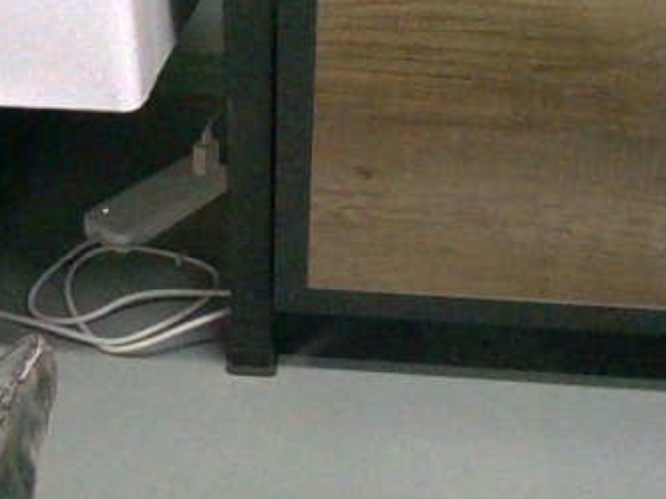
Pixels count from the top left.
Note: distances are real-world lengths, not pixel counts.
### What's the straight distance from pixel (598, 123) over to pixel (268, 375)? Round it.
roughly 16 in

### Pixel (640, 3) is how far from pixel (568, 99)? Round it.
roughly 4 in

### I want to know how far pixel (598, 123) is from the camera. Round it.
roughly 26 in

